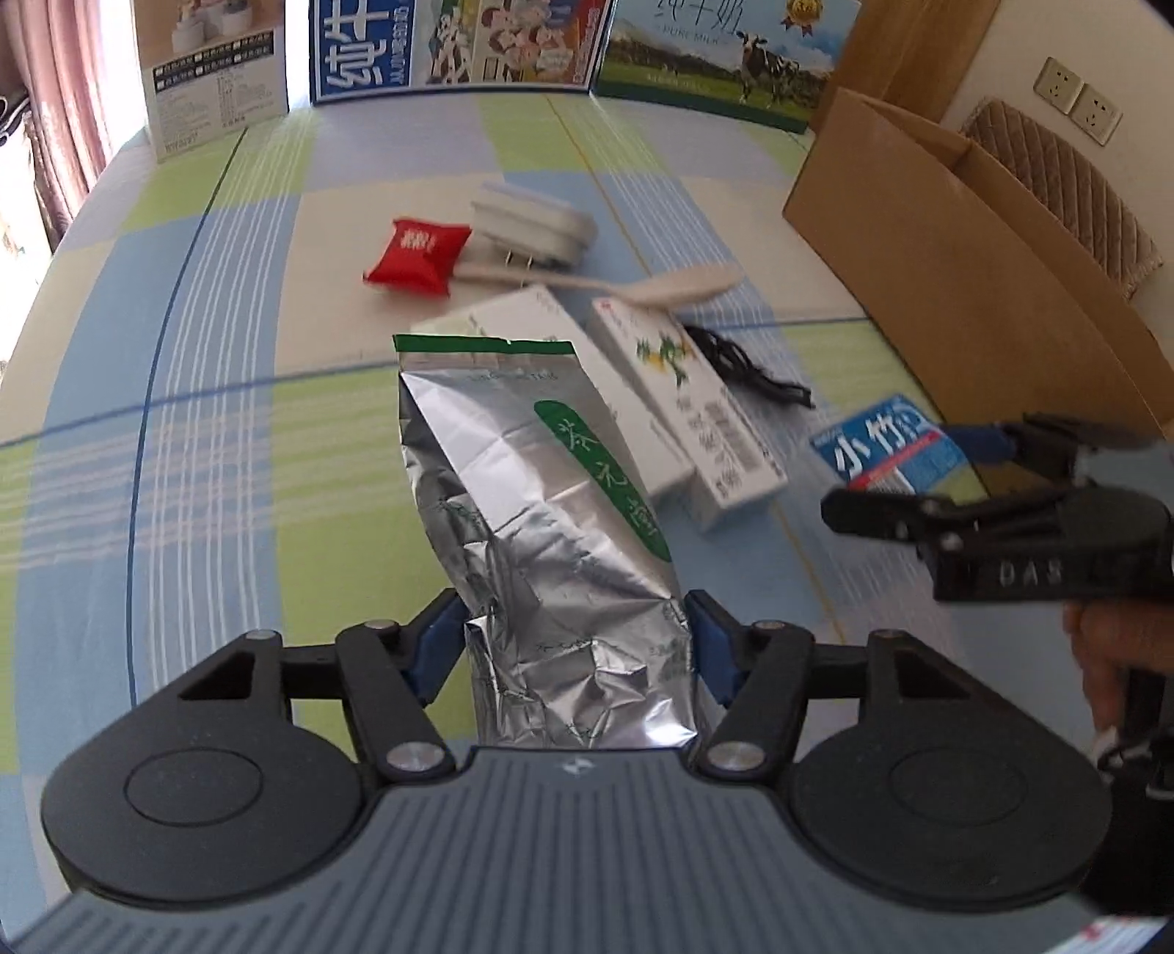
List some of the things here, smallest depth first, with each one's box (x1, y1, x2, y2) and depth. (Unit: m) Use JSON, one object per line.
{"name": "white box", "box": [591, 299, 787, 528], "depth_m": 0.221}
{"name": "brown cardboard box", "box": [784, 90, 1174, 435], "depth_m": 0.245}
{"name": "white box", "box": [412, 285, 694, 500], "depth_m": 0.248}
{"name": "white power adapter", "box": [472, 183, 597, 267], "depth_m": 0.254}
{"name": "red snack packet", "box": [364, 219, 471, 296], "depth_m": 0.259}
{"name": "black cable", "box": [683, 324, 814, 409], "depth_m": 0.281}

